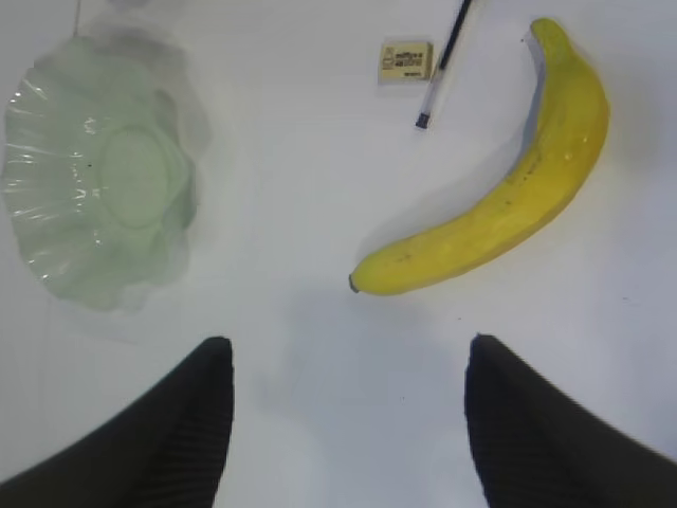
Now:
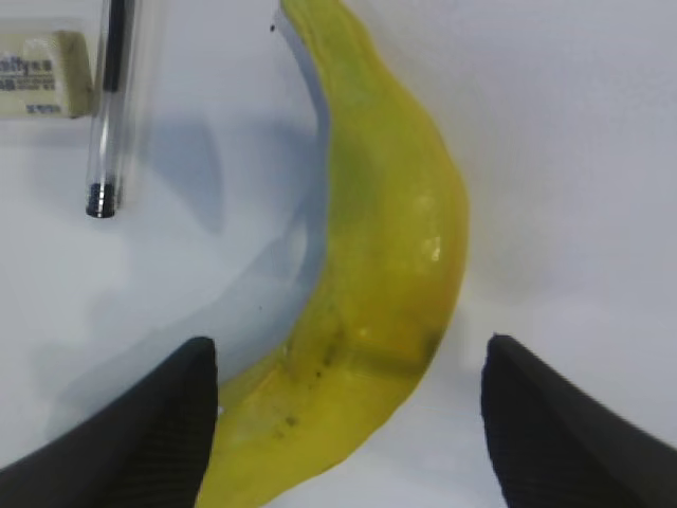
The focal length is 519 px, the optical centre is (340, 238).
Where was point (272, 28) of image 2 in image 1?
[521, 40]
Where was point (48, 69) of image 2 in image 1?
[420, 56]
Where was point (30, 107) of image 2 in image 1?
[406, 73]
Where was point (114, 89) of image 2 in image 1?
[443, 68]
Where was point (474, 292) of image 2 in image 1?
[611, 173]
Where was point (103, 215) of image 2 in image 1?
[423, 126]
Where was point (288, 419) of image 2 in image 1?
[507, 202]
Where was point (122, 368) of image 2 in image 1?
[407, 215]
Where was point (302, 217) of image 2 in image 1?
[521, 130]
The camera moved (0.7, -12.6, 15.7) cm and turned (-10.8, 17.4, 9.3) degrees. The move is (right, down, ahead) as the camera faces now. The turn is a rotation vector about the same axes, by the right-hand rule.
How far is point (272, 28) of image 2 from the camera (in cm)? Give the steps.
Match in image 1: (521, 40)
Lens distortion: small
With the camera's turn undone = (521, 40) rotated by (10.8, -17.4, -9.3) degrees = (322, -85)
Parallax in y = -85 - 28 = -113 px
Pixels from centre = -85 - 238 = -323 px
Depth = (focal length * move down - pixels from centre * move ahead) / parallax = (519 * (-12.6) - (-323) * 15.7) / (-113) = (-6539.4 - (-5071.1)) / (-113) = -1468.3 / (-113) = 13.0 cm
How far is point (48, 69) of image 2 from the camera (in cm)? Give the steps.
Match in image 1: (420, 56)
Lens distortion: small
With the camera's turn undone = (420, 56) rotated by (10.8, -17.4, -9.3) degrees = (219, -64)
Parallax in x = 219 - 48 = 171 px
Pixels from centre = 219 - 340 = -121 px
Depth = (focal length * move right - pixels from centre * move ahead) / parallax = (519 * 0.7 - (-121) * 15.7) / 171 = (363.3 - (-1899.7)) / 171 = 2263 / 171 = 13.2 cm
